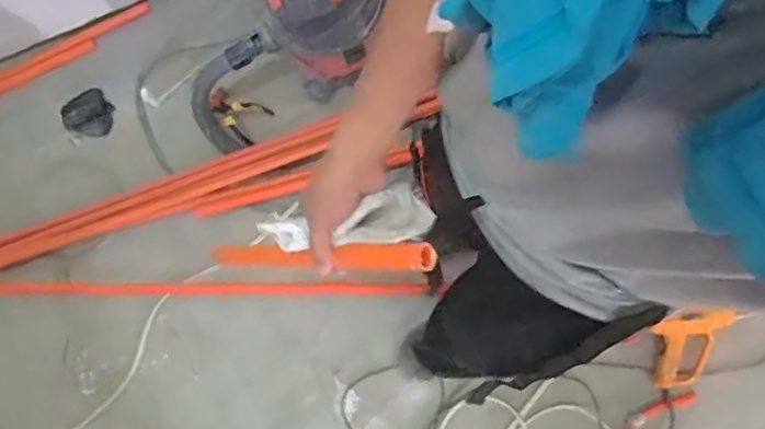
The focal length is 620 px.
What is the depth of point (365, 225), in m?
0.612
